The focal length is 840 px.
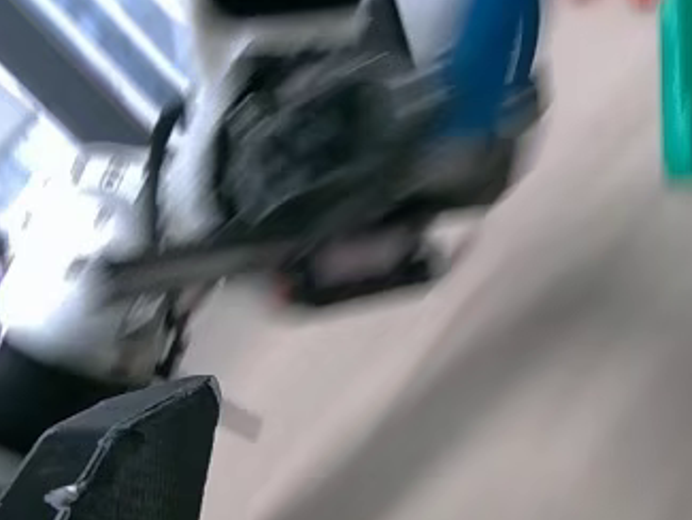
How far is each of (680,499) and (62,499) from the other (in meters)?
0.17

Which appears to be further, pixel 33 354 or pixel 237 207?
pixel 33 354

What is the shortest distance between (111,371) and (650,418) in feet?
0.59

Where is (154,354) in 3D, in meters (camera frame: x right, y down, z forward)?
(-0.067, 0.034, 0.308)

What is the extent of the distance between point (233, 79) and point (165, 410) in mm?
143

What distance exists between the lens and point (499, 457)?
267 mm

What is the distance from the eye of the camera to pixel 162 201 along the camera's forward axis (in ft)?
0.91

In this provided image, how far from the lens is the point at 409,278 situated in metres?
0.23

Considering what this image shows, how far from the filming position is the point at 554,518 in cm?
22.5

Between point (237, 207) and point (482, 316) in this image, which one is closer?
point (237, 207)

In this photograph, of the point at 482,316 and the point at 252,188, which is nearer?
the point at 252,188

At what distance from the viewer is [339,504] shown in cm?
32.0

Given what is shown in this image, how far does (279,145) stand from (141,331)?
0.421 feet

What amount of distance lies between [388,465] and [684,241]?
135 mm

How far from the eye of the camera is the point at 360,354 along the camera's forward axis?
40.9 cm

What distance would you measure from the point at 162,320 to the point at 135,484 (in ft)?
0.75

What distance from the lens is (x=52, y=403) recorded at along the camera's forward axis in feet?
0.98

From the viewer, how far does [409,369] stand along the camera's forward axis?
0.36m

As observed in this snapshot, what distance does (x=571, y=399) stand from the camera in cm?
26.1

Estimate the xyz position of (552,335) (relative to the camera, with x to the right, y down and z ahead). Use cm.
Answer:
(7.5, 2.7, 29.9)

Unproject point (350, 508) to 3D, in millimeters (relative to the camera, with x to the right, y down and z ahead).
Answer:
(2, 92, 311)
